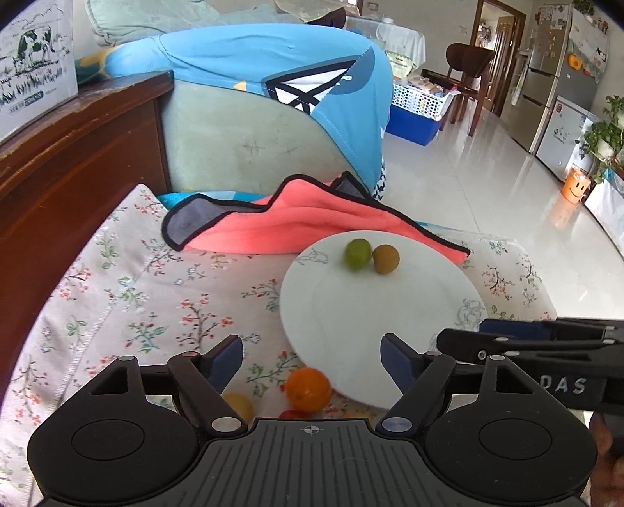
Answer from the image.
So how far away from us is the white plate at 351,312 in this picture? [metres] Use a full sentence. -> The z-distance from the camera to the white plate at 351,312 is 0.260 metres.
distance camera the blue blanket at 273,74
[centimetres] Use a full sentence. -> Looking through the camera, the blue blanket at 273,74 is about 28.8 centimetres away.
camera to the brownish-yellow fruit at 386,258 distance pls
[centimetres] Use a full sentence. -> The range from the camera to the brownish-yellow fruit at 386,258 is 28.8 centimetres.
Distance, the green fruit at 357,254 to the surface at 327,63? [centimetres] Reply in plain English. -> Straight-line distance, the green fruit at 357,254 to the surface at 327,63: 22.4 centimetres.
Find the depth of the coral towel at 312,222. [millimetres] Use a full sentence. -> In this image, the depth of the coral towel at 312,222 is roughly 318 millimetres.
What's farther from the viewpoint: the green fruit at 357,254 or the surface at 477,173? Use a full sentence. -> Between the green fruit at 357,254 and the surface at 477,173, the object deeper in the scene is the surface at 477,173.
